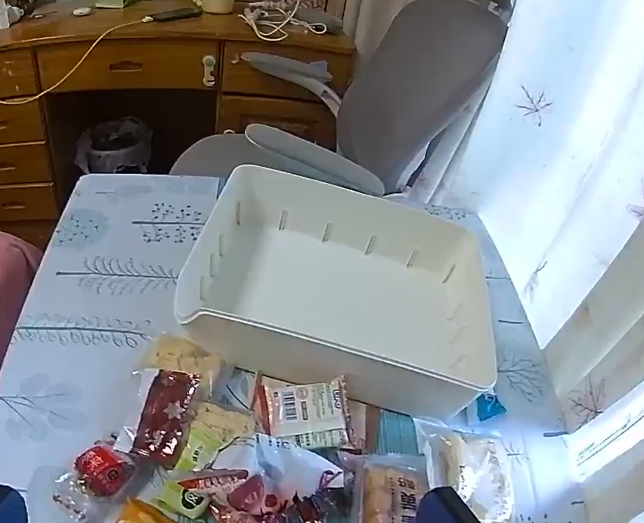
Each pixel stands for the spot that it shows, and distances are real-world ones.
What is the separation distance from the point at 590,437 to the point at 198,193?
0.630 meters

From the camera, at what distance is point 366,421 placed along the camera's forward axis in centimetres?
45.7

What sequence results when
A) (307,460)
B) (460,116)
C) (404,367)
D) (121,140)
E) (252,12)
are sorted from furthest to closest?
(121,140), (252,12), (460,116), (404,367), (307,460)

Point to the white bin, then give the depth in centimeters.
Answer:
(341,293), 60.6 centimeters

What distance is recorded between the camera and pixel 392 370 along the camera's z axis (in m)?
0.417

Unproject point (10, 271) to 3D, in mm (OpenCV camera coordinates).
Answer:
(-549, -4, 701)

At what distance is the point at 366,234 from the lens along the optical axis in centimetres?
60.7

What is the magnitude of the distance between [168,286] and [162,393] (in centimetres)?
20.0

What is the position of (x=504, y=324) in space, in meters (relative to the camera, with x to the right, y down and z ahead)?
(0.272, 0.079, 0.648)

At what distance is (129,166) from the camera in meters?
1.550

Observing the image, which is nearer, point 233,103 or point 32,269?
point 32,269

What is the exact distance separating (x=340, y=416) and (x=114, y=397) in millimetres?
233

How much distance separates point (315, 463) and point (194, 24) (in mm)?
1183

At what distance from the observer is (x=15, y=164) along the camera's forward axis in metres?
1.221

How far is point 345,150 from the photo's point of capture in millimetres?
1095

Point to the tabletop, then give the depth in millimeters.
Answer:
(69, 270), 535 millimeters

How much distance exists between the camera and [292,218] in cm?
61.0

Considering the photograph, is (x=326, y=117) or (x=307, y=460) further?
(x=326, y=117)

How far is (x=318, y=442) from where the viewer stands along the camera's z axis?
411 mm
